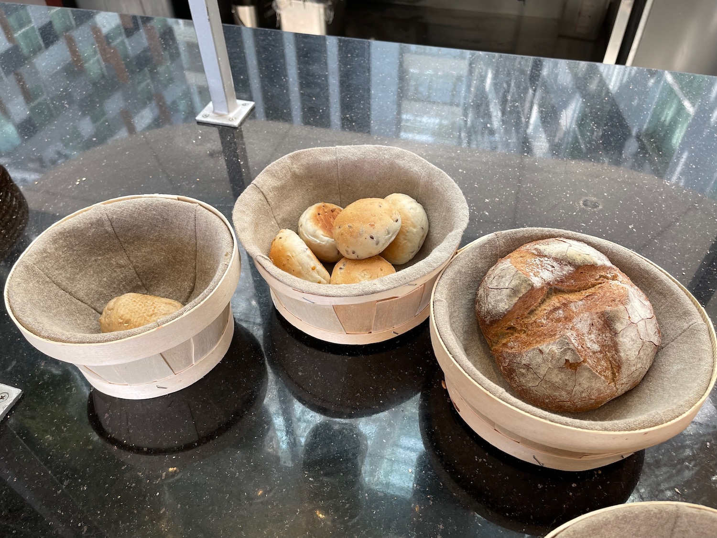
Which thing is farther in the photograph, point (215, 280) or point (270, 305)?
point (270, 305)

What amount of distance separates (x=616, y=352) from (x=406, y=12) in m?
2.20

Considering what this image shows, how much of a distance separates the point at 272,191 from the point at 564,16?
2002 millimetres

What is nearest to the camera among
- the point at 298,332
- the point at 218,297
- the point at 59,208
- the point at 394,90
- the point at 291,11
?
the point at 218,297

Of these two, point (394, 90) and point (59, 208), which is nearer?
point (59, 208)

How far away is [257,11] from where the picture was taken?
211 cm

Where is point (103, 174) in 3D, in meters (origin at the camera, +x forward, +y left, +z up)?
(1.04, 0.50, 0.19)

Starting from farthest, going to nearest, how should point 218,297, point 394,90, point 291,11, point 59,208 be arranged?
point 291,11 > point 394,90 > point 59,208 > point 218,297

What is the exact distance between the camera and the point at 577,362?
0.54 meters

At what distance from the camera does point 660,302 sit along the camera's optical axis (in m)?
0.63

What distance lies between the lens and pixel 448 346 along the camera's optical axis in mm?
545

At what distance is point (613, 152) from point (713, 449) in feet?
2.10

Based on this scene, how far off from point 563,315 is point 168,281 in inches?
21.5

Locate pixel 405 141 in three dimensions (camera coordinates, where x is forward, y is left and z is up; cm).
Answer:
(110, -10, 27)

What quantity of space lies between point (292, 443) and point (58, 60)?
122 centimetres

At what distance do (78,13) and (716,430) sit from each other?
1.75 metres

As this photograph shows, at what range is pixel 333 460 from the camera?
24.4 inches

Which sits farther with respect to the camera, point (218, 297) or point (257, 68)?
point (257, 68)

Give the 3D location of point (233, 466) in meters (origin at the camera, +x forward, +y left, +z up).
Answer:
(0.62, 0.15, -0.23)

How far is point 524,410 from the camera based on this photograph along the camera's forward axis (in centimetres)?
49

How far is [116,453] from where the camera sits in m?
0.63

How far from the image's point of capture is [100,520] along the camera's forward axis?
574 mm

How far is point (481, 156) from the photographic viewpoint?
106 cm
